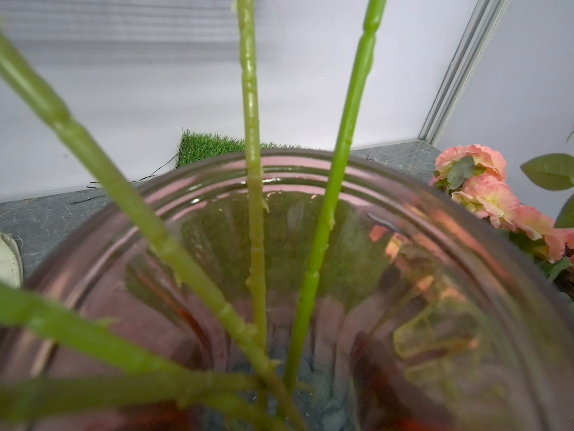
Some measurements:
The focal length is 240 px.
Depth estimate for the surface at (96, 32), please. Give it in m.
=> About 0.314m.
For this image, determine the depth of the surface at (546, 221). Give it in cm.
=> Depth: 29.9cm.
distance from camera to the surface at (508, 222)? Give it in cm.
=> The surface at (508, 222) sits about 29.0cm away.
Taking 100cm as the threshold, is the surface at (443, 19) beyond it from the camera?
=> nope
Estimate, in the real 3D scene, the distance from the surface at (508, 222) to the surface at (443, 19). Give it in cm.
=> Roughly 45.9cm in a straight line.
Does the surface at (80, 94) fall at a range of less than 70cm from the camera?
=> yep
